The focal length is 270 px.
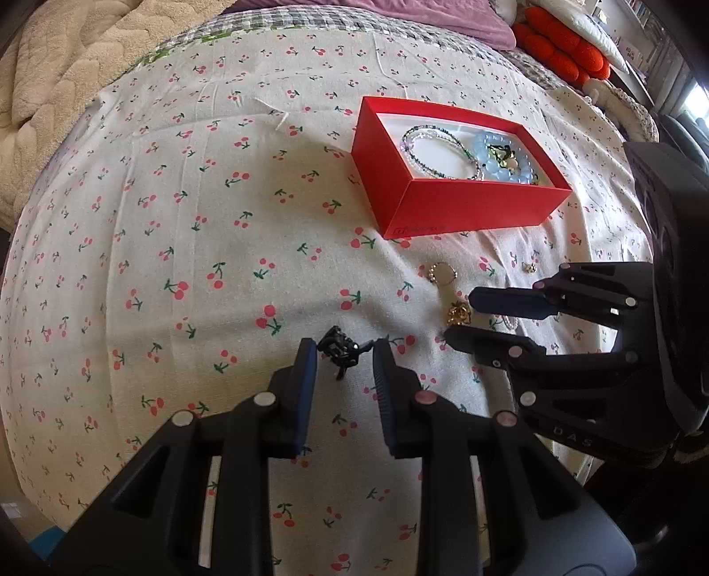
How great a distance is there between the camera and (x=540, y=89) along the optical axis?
0.35 meters

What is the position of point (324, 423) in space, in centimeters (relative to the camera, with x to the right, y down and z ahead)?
(-1.0, 7.6, 12.9)

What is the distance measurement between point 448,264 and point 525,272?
8.5 cm

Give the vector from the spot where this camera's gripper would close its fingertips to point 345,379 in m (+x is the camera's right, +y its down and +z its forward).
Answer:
(0.002, 0.019, 0.009)

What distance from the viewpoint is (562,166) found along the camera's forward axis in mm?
275

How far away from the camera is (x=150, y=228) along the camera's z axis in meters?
0.16

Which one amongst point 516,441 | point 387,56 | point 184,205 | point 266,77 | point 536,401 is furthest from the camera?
point 387,56

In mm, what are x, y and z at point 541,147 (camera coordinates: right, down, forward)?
(192, -127, 189)

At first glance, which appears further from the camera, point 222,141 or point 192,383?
point 222,141

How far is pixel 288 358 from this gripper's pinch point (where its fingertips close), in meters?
0.03

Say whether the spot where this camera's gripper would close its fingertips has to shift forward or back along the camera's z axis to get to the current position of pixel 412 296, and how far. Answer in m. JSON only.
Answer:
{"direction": "forward", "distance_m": 0.034}

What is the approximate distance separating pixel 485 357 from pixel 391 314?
6.0cm

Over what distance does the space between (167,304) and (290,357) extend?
83mm

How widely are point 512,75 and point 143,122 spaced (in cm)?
60.0

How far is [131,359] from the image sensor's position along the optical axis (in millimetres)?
127

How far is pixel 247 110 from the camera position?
0.21 meters

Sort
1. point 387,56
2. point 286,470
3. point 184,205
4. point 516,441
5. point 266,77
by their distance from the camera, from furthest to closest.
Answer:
point 387,56 > point 266,77 > point 184,205 > point 286,470 > point 516,441

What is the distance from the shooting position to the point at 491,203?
0.17m

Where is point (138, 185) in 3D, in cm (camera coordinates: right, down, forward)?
(-17.2, -7.9, 17.3)

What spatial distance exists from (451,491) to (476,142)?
0.773ft

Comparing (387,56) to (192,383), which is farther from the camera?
(387,56)

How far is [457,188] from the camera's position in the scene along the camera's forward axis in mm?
142

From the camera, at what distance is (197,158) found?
0.18 metres

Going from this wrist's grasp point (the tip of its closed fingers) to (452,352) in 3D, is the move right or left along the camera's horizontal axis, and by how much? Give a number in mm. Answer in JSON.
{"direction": "right", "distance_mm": 69}

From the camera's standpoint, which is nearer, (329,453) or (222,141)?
(329,453)

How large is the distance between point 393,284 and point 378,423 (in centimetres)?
8.2

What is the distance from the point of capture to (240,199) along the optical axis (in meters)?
0.17
